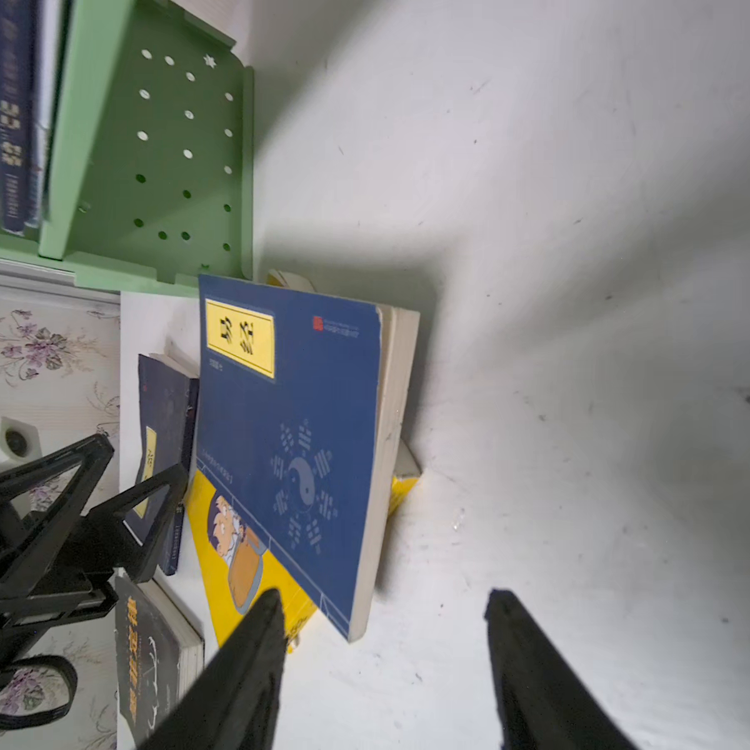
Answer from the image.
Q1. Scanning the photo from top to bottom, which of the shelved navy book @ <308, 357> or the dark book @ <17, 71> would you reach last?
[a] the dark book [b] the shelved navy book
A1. [b]

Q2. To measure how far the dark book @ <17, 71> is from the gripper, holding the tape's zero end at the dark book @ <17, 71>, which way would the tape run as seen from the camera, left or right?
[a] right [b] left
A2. [a]

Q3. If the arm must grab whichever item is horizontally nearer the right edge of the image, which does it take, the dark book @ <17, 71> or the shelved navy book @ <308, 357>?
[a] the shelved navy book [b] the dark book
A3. [a]

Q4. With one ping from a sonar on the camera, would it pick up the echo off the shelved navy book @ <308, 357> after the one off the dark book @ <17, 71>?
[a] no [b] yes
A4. [b]

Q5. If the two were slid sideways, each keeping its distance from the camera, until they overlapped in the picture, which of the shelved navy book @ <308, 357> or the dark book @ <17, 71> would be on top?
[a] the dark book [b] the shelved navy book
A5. [a]

